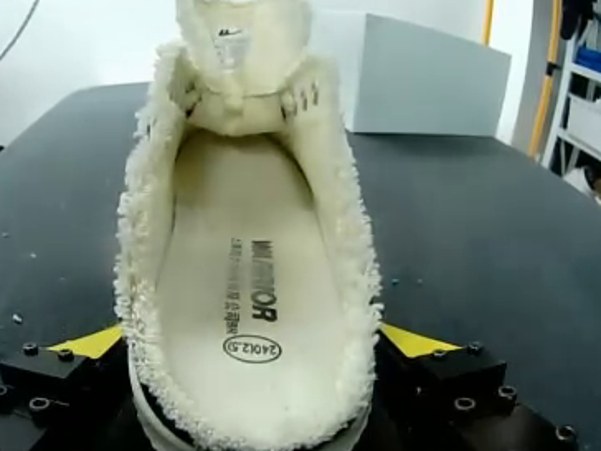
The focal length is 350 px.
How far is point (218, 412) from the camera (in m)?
0.073
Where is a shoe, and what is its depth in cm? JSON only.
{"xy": [248, 430], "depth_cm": 6.8}
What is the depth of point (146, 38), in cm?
126.9
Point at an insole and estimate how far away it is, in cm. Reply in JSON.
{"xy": [248, 298], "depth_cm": 11.3}
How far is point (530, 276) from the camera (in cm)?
16.6
